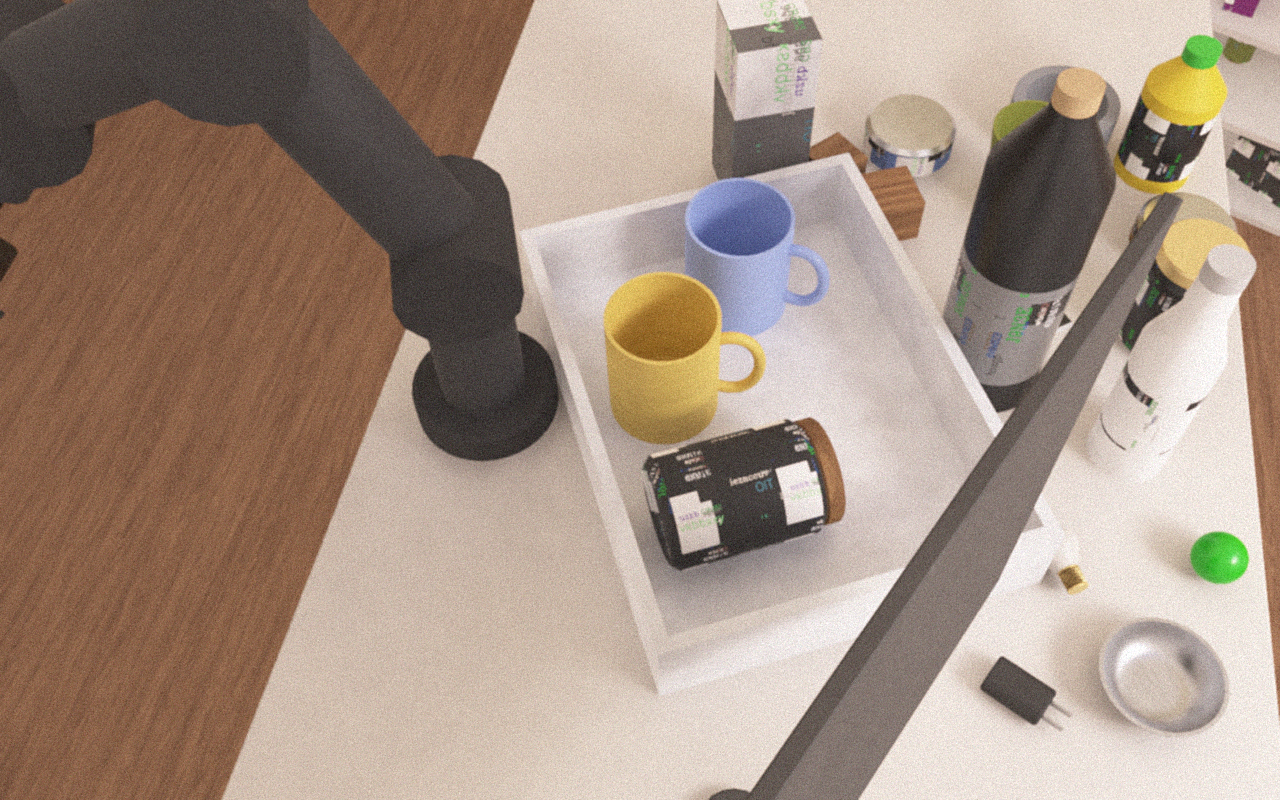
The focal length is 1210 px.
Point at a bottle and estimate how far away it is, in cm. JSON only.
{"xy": [1172, 119], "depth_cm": 106.5}
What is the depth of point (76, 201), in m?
2.421
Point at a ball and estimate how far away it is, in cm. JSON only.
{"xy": [1219, 557], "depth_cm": 88.2}
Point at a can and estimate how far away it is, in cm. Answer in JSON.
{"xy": [909, 134], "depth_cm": 114.0}
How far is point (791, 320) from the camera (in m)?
1.059
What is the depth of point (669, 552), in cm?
88.8
